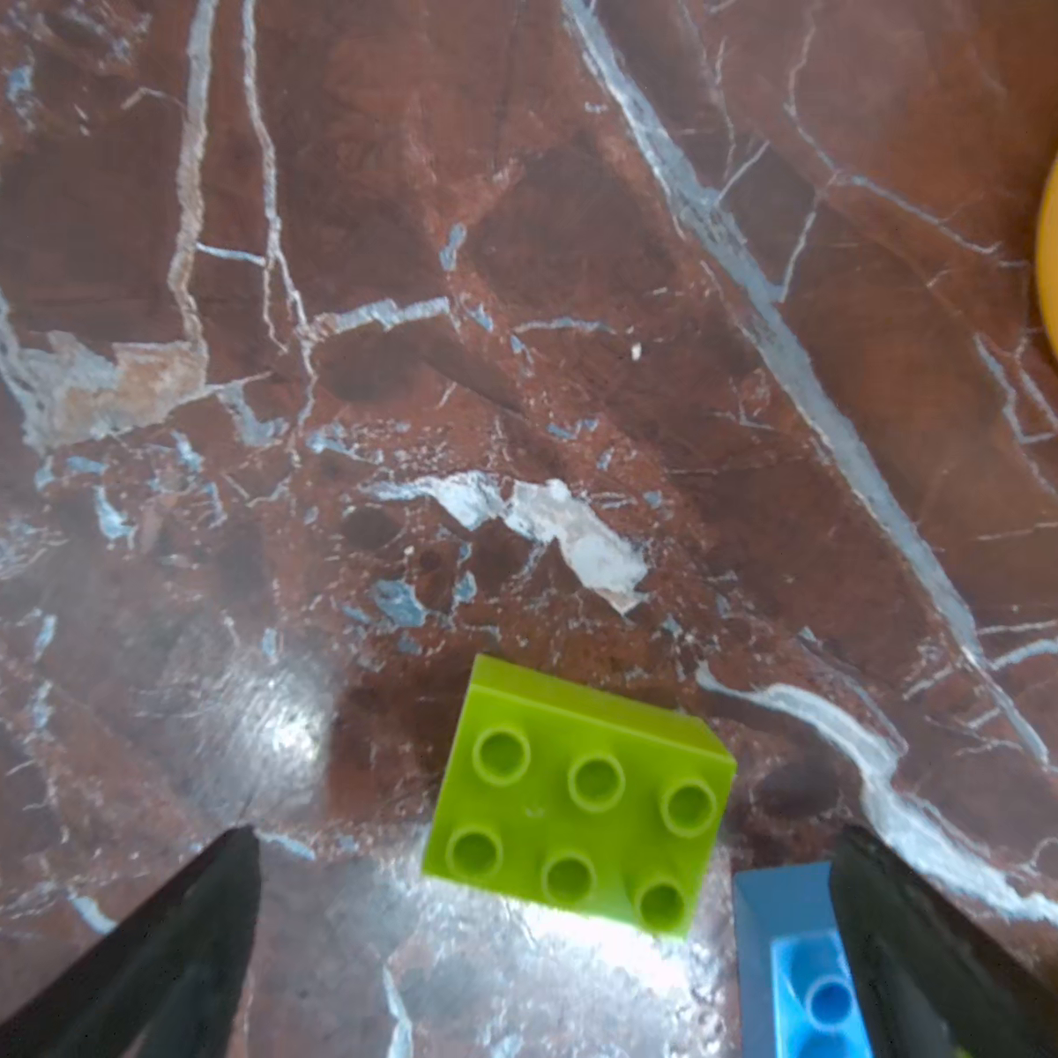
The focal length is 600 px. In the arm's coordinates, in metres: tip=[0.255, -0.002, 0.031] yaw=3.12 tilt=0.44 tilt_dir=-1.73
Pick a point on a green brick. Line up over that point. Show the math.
Green brick: at (584, 791)
Where the gripper would land: (536, 848)
Gap right in the picture ≈ 0.008 m
Gap up in the picture ≈ 0.009 m
Picture right, in the arm's axes = (cos(yaw), sin(yaw)) = (cos(3.12), sin(3.12)) = (-1.000, 0.022)
Picture up, in the arm's axes = (-sin(yaw), cos(yaw)) = (-0.022, -1.000)
Move = gap right × picture right + gap up × picture up = 0.008 × (-1.000, 0.022) + 0.009 × (-0.022, -1.000) = (-0.008, -0.009) m
Target = tip + move = (0.255, -0.002) + (-0.008, -0.009) = (0.247, -0.011) m
Length of the move = √((-0.008)² + (-0.009)²) = 0.012 m
Lined up before moving (within 0.02 m)? 0.012 < 0.02, so yes
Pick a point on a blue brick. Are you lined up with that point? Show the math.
Blue brick: at (802, 1019)
Where the gripper would land: (536, 848)
Gap right in the picture ≈ 0.047 m
Gap up in the picture ≈ -0.031 m
Picture right, in the arm's axes = (cos(yaw), sin(yaw)) = (cos(3.12), sin(3.12)) = (-1.000, 0.022)
Picture up, in the arm's axes = (-sin(yaw), cos(yaw)) = (-0.022, -1.000)
Move = gap right × picture right + gap up × picture up = 0.047 × (-1.000, 0.022) + (-0.031) × (-0.022, -1.000) = (-0.046, 0.032) m
Target = tip + move = (0.255, -0.002) + (-0.046, 0.032) = (0.209, 0.030) m
Length of the move = √((-0.046)² + 0.032²) = 0.056 m
Lined up (within 0.02 m)? 0.056 ≥ 0.02, so no
